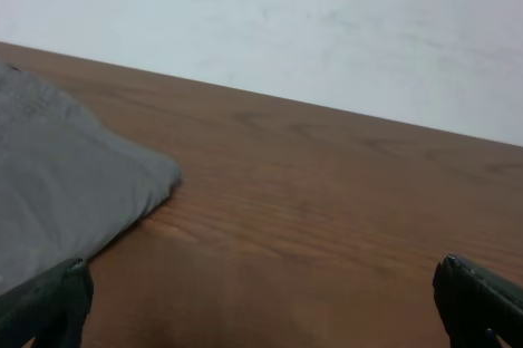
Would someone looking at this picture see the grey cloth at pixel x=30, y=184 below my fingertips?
No
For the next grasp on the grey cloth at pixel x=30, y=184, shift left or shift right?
Left
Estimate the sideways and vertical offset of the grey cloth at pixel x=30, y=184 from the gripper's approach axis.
Left 176 millimeters and down 72 millimeters
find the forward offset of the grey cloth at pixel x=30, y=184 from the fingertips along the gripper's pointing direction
159 millimeters
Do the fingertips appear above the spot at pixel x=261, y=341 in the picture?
Yes
